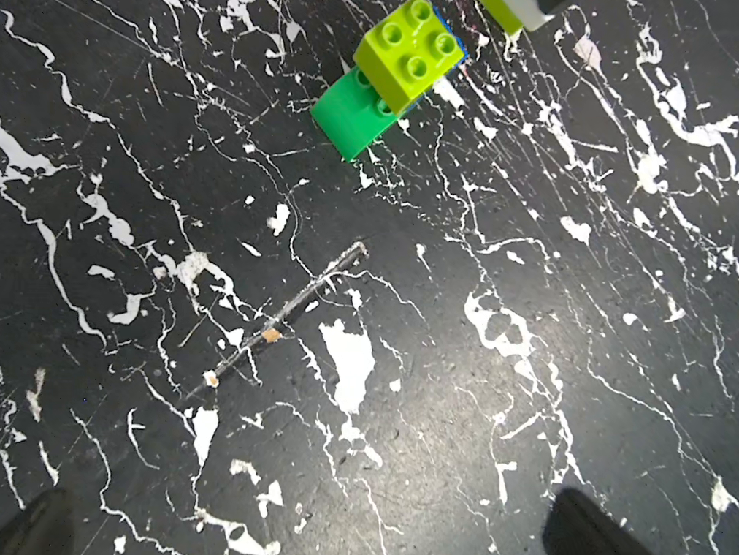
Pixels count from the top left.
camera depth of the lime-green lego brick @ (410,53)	8 inches
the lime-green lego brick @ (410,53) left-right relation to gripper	right
